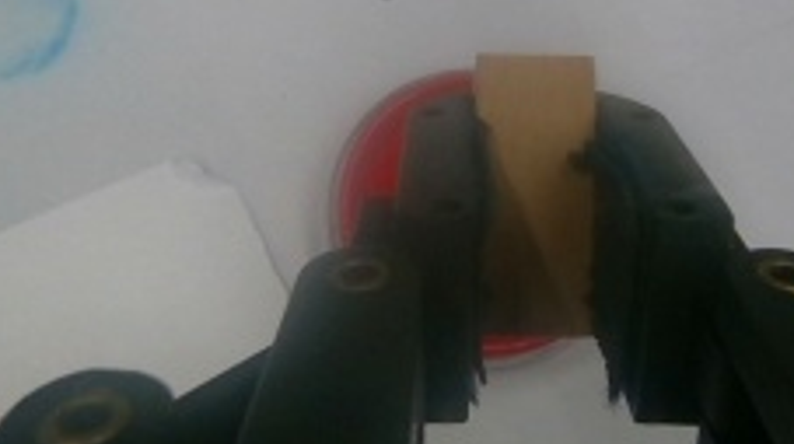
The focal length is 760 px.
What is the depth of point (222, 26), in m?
0.220
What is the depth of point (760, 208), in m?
0.225
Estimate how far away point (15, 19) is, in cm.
21.3
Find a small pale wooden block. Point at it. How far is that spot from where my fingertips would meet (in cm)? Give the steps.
Where the fingertips would meet: pixel (527, 180), depth ≈ 11.2 cm
Small pale wooden block: pixel (533, 89), depth ≈ 9.6 cm
Forward = object depth − fingertip depth = 9.6 − 11.2 = -1.6 cm
Right of the fingertips ≈ -0.1 cm
Down from the fingertips ≈ -1.2 cm
Straight-line distance = √(forward² + right² + down²) = √((-1.6)² + (-0.1)² + (-1.2)²) = 2.0 cm
